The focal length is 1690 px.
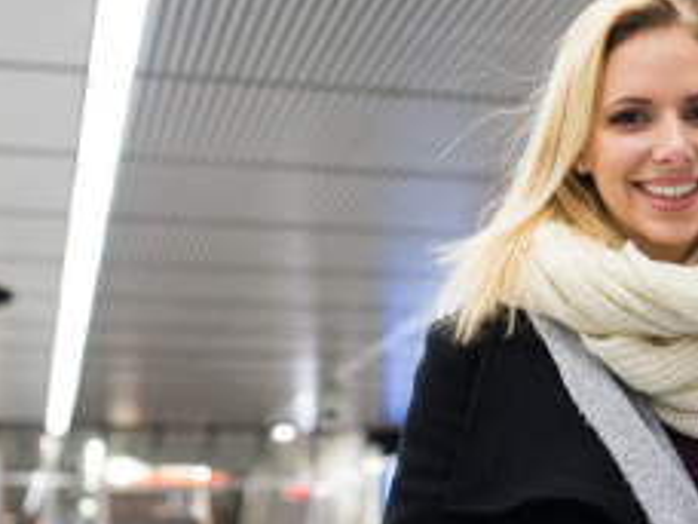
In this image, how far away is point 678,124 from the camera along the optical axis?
1952mm

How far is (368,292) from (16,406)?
10.9 metres

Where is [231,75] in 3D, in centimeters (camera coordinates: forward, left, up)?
(731, 50, 80)

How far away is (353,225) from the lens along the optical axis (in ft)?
34.1

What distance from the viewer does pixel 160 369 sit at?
59.5ft

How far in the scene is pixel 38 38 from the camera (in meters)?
6.90

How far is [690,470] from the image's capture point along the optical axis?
6.16 ft

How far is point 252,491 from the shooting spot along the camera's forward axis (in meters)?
29.1

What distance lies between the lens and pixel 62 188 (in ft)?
31.2

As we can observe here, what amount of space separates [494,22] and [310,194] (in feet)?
10.5

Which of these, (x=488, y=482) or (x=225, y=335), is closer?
(x=488, y=482)

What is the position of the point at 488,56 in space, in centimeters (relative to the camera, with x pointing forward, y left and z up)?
(688, -57, 84)

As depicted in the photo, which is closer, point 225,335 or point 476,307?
point 476,307

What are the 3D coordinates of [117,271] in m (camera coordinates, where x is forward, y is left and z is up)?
(12.12, 1.60, -0.06)

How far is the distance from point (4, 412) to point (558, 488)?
22.5 m

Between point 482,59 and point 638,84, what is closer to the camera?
point 638,84

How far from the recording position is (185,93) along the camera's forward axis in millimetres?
7604

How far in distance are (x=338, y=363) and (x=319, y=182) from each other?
26.6ft

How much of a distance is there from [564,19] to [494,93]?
103cm

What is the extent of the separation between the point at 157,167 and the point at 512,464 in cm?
725

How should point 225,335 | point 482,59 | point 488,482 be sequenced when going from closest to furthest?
1. point 488,482
2. point 482,59
3. point 225,335

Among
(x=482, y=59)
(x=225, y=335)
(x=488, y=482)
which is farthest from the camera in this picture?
(x=225, y=335)

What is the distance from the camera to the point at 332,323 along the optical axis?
47.3ft
